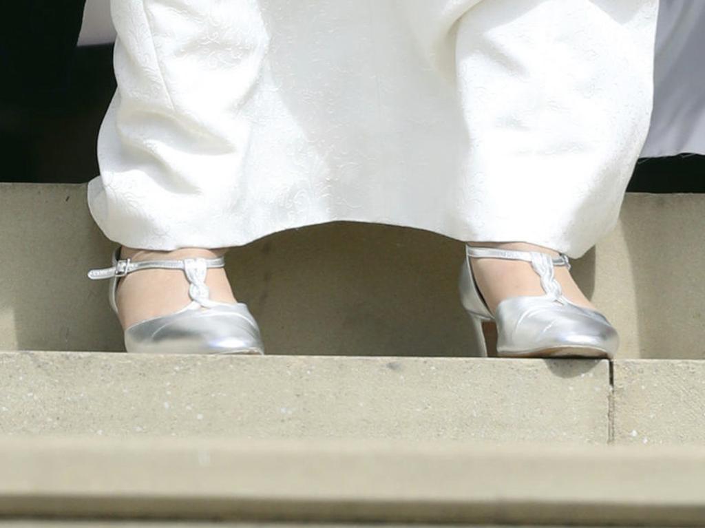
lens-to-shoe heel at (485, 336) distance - 1.4 m
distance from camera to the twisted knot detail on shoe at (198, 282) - 1.4 m
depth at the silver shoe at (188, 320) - 1.3 m
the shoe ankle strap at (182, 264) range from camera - 1.4 m
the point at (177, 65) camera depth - 1.3 m
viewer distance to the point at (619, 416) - 1.3 m
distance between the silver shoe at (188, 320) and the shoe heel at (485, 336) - 0.3 m
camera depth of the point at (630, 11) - 1.4 m
